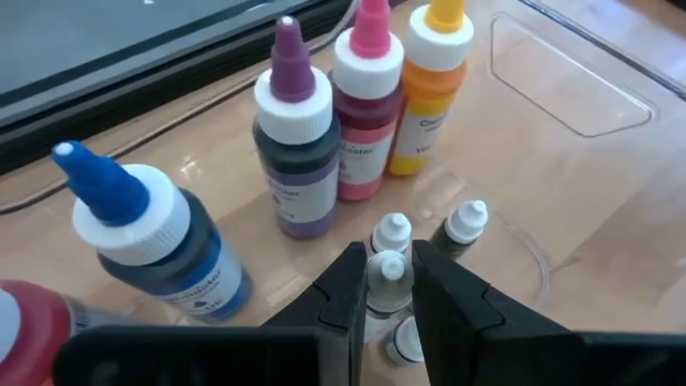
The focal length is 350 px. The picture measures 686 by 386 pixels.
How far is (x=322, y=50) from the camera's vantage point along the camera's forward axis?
29.2 centimetres

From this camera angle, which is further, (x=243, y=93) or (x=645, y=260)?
(x=243, y=93)

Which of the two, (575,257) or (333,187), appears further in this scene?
(575,257)

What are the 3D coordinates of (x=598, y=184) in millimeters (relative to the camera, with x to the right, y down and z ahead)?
(174, -8, 237)

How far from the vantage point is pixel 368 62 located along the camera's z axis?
5.23 inches

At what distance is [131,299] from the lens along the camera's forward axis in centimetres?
18.2

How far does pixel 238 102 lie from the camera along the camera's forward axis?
261mm

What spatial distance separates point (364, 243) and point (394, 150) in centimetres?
5.9

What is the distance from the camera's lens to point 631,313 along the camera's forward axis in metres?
0.194

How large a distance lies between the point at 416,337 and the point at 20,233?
8.95 inches

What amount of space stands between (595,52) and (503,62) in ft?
0.299

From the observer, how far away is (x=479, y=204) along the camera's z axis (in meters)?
0.155

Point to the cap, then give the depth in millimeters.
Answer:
(388, 281), 102 millimeters

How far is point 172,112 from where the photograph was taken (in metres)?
0.246

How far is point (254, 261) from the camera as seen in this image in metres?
0.203

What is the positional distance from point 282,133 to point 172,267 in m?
0.055

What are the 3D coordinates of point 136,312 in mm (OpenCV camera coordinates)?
(-109, 60, 179)

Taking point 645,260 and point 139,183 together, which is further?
point 645,260
